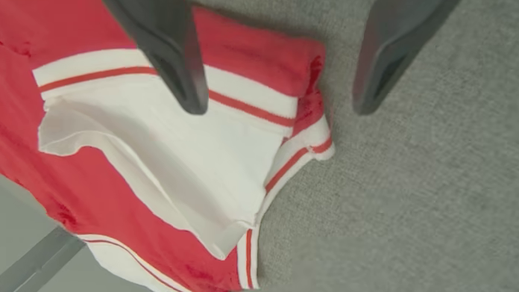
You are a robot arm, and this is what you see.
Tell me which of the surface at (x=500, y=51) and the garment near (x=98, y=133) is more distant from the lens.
the garment near (x=98, y=133)
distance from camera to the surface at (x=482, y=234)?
15.4 centimeters
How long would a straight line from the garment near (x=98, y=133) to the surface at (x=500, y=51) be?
18.8 centimeters
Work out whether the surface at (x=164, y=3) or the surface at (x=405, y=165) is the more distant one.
the surface at (x=405, y=165)
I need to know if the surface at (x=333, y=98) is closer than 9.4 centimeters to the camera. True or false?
false
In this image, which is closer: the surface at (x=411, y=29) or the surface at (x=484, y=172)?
the surface at (x=411, y=29)
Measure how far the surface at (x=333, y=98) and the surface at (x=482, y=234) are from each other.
9.0 centimeters
